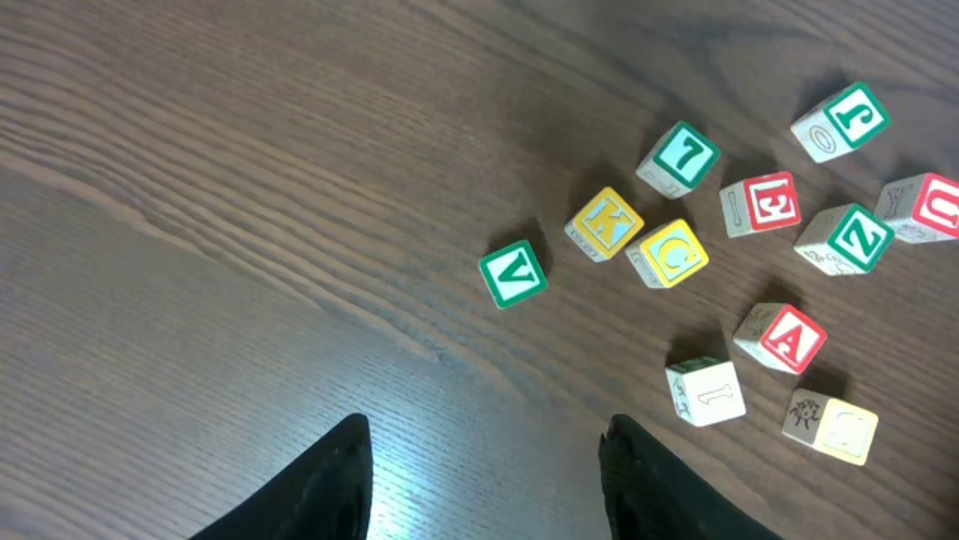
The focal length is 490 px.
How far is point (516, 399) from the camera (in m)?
0.296
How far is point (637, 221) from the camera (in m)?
0.271
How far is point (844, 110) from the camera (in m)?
0.275
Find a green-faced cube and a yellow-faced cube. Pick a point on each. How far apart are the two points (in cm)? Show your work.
Green-faced cube: pixel (844, 240), depth: about 27.1 cm
Yellow-faced cube: pixel (604, 225), depth: about 27.1 cm
Gap across the image: about 13.6 cm
Depth gap = 27.1 - 27.1 = 0.0 cm
Total distance = sqrt(gap across the image^2 + depth gap^2) = sqrt(13.6^2 + 0.0^2) = 13.6 cm
